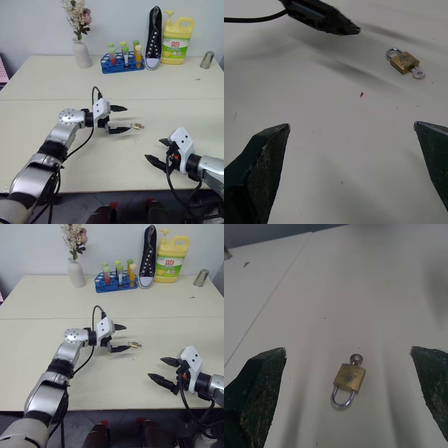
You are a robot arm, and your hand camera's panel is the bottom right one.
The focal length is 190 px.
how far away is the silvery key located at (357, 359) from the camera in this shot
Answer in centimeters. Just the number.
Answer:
18.8
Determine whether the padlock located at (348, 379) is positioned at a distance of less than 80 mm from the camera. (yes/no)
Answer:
No
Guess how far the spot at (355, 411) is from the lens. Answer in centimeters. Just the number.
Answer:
15.4
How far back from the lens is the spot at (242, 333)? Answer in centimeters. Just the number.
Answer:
27.5
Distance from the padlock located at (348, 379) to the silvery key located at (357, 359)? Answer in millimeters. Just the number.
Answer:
28
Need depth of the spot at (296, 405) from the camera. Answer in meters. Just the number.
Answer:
0.170
